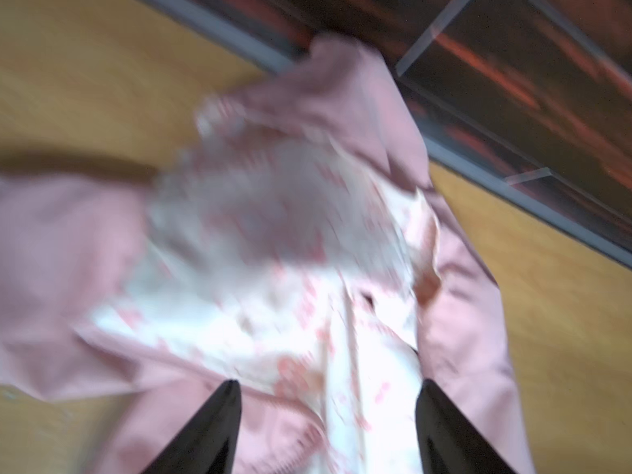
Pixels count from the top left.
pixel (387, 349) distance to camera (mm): 218
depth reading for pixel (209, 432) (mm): 72
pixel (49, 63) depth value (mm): 226
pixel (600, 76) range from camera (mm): 200
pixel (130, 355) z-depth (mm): 189
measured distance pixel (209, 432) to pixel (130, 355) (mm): 156
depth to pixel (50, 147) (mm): 222
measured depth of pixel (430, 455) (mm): 80
